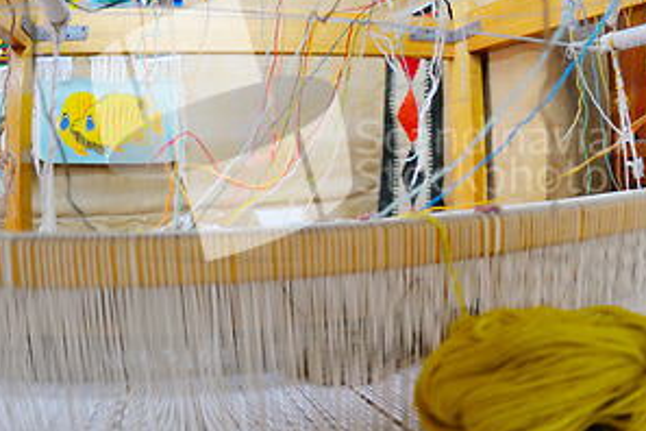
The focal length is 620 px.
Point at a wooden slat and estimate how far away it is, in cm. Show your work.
Location: (229, 33)
Edge pixels: (38, 46), (433, 46)
Span in the image = 433 - 38 = 395 px
Physical span ~ 77.1 cm
Depth = focal length * physical span / span in the image = 620 * 77.1 / 395 = 121.0 cm
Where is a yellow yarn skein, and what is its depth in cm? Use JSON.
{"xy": [566, 390], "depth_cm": 31.2}
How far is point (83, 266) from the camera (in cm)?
32.3
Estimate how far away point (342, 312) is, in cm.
35.1
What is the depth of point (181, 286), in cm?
32.9
